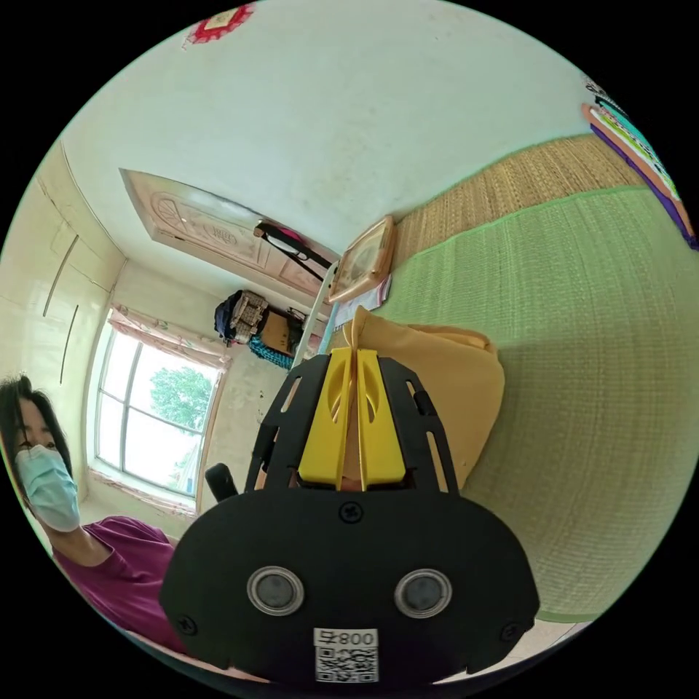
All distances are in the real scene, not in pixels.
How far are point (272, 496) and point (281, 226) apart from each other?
4.633ft

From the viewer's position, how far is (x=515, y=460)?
0.786 ft

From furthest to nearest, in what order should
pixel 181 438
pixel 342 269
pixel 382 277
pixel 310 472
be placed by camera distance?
pixel 181 438, pixel 342 269, pixel 382 277, pixel 310 472

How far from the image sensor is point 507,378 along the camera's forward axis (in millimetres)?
307

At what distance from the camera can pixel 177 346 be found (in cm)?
234.5

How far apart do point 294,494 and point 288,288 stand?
231.3 centimetres

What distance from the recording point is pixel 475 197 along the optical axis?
464mm

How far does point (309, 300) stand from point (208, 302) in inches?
66.80

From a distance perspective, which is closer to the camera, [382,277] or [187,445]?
[382,277]

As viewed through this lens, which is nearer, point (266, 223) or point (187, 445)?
point (266, 223)

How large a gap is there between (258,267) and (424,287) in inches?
72.22

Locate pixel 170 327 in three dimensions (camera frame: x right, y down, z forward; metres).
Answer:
(-2.680, -0.439, 2.256)

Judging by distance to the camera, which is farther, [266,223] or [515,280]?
[266,223]

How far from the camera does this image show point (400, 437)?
7.1cm

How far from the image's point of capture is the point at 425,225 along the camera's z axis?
649mm

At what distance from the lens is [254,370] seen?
2.998 meters

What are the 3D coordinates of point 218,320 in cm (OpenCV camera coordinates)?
(-157.2, -43.6, 206.8)

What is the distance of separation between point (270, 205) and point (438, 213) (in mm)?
913

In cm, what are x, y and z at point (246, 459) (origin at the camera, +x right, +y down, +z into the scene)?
(-175.6, 166.9, 285.2)

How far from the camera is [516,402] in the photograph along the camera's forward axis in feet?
0.910

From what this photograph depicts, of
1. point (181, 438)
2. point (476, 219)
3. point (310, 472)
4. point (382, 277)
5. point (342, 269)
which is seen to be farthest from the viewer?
point (181, 438)

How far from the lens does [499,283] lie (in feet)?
1.202

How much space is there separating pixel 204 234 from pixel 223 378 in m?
2.111
